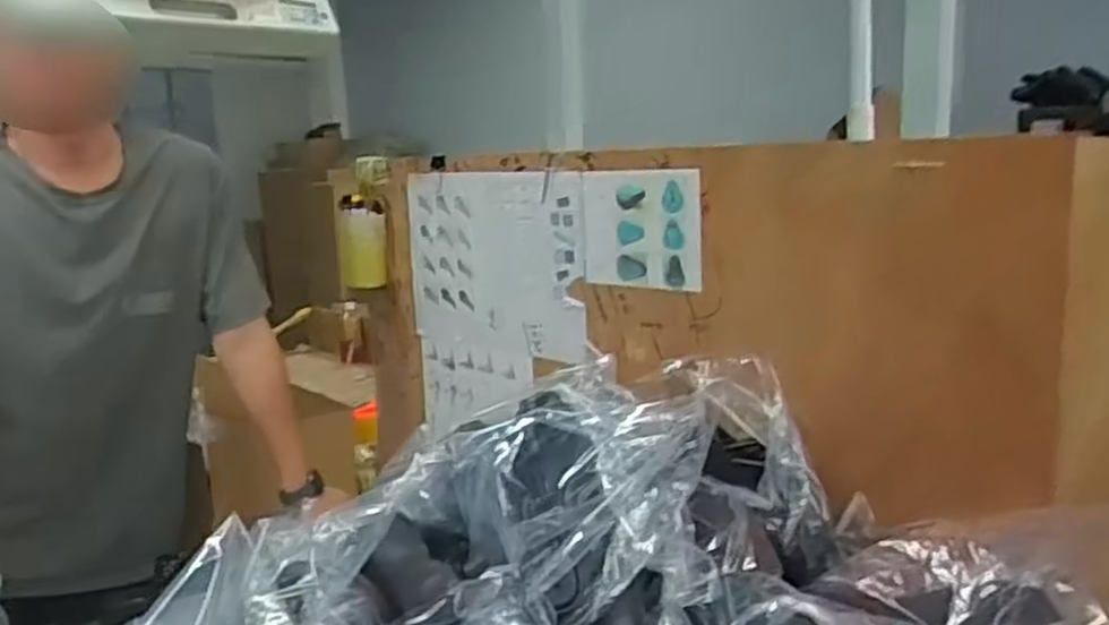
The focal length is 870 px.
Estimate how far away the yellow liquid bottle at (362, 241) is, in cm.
163.0
